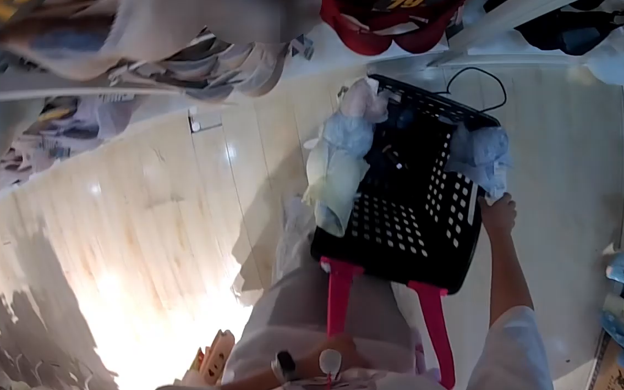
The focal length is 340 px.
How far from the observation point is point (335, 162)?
753mm

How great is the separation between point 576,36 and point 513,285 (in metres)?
0.533

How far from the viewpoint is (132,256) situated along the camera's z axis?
1.470 meters

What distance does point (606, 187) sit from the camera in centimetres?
116.6

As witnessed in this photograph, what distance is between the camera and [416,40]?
549mm

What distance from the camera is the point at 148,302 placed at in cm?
154.1

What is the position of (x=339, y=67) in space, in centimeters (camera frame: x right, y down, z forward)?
(6.9, -34.9, 87.5)

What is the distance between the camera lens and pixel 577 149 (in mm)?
1189

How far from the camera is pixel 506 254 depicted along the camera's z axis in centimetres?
51.2

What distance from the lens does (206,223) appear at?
140.2 cm

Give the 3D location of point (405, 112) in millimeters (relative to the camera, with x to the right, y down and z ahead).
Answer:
(327, -298, 1148)

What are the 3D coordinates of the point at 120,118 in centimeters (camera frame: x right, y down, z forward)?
(-40.2, -16.2, 61.2)

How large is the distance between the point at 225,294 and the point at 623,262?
6.161 feet

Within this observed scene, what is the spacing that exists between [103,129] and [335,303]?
592mm

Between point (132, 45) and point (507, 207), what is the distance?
2.277ft

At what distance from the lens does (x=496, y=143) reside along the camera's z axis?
2.448 ft

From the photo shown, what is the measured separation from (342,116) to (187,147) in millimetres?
801
